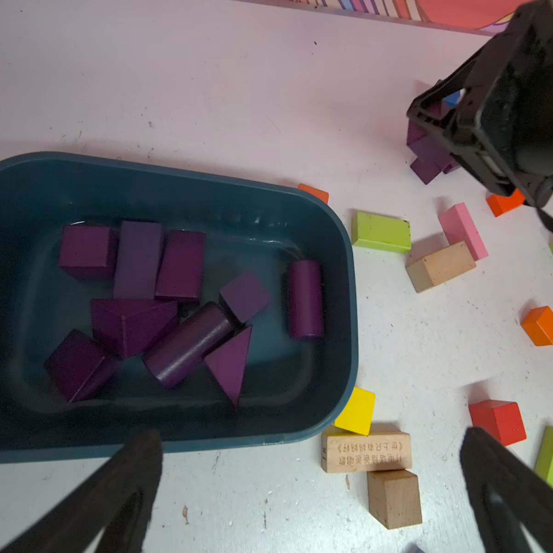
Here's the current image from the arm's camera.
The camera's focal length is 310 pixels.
[request] Seen from the camera, does reaching the long purple brick near (178, 283) from its left put the hand between the plain wooden block near (393, 486) and the long purple brick near (178, 283)?
[reply] no
[request] Using the usual image convention with the origin at the top-left corner, which has a greater row index: the long purple brick near (178, 283) or the plain wooden block near (393, 486)?
[reply] the plain wooden block
[request] After turning this image 90 degrees to the left, is the plain wooden block near (393, 486) in the top or bottom half?
[reply] top
